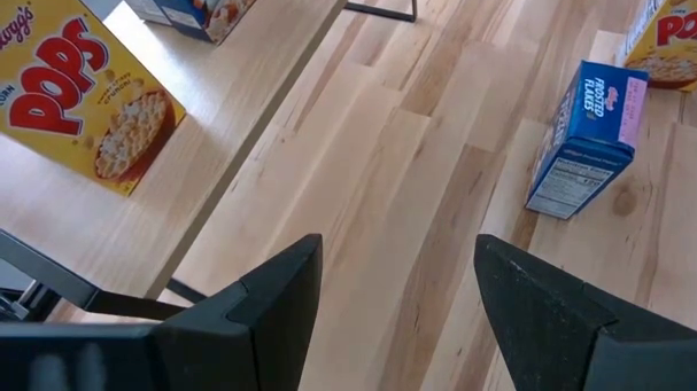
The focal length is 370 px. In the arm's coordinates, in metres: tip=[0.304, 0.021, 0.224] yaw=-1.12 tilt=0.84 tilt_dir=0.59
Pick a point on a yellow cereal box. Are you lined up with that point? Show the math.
Yellow cereal box: pixel (90, 110)
Going straight down, the gripper lands at: (425, 337)
Offset right in the image ~ -0.169 m
Offset up in the image ~ 0.096 m
Image right, in the arm's axes = (cos(yaw), sin(yaw)) = (cos(-1.12), sin(-1.12)) = (0.436, -0.900)
Image up, in the arm's axes = (-sin(yaw), cos(yaw)) = (0.900, 0.436)
Move = offset right * image right + offset up * image up = -0.169 * (0.436, -0.900) + 0.096 * (0.900, 0.436) = (0.013, 0.194) m
Goal = tip + move = (0.304, 0.021) + (0.013, 0.194) = (0.317, 0.215) m
Distance to move = sqrt(0.013**2 + 0.194**2) = 0.194 m
Lined up (within 0.02 m)? 0.194 >= 0.02, so no
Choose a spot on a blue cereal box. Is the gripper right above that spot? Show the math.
Blue cereal box: pixel (588, 146)
Going straight down, the gripper lands at: (425, 337)
Offset right in the image ~ 0.113 m
Offset up in the image ~ 0.099 m
Image right, in the arm's axes = (cos(yaw), sin(yaw)) = (cos(-1.12), sin(-1.12)) = (0.436, -0.900)
Image up, in the arm's axes = (-sin(yaw), cos(yaw)) = (0.900, 0.436)
Move = offset right * image right + offset up * image up = 0.113 * (0.436, -0.900) + 0.099 * (0.900, 0.436) = (0.138, -0.059) m
Goal = tip + move = (0.304, 0.021) + (0.138, -0.059) = (0.442, -0.038) m
Distance to move = sqrt(0.138**2 + (-0.059)**2) = 0.150 m
Lined up (within 0.02 m)? 0.150 >= 0.02, so no
